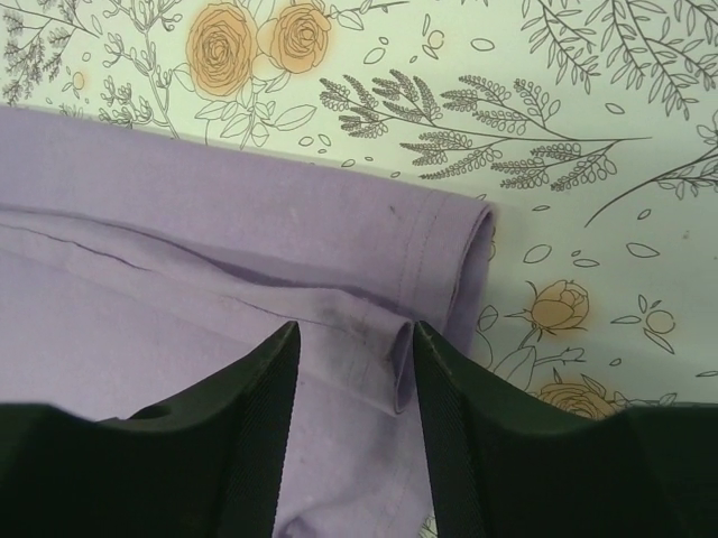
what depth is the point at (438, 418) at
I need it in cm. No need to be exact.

10 cm

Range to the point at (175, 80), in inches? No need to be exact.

8 in

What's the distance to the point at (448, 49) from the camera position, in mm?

152 mm

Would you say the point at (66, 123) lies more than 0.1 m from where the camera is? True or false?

true

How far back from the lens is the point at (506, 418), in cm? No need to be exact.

7 cm

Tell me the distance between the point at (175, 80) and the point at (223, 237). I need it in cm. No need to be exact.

8 cm

